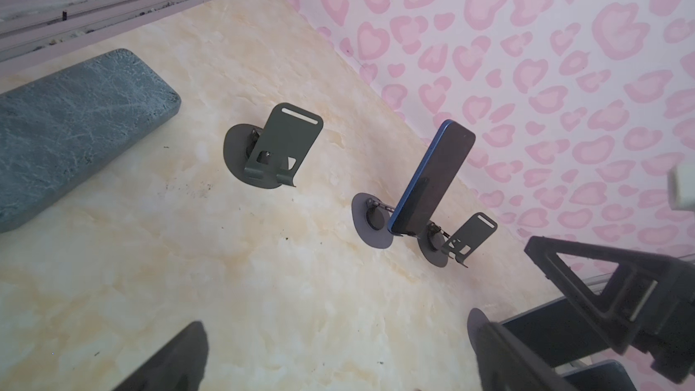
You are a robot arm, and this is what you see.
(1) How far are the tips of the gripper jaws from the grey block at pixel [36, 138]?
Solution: 241 millimeters.
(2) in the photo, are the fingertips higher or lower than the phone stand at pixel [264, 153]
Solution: Lower.
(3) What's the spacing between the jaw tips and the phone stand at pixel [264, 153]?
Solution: 231 millimeters.
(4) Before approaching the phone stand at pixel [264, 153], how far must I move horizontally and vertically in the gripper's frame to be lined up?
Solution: Left: 78 millimeters and down: 23 millimeters.
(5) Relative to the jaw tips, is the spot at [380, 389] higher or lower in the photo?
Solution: Lower.
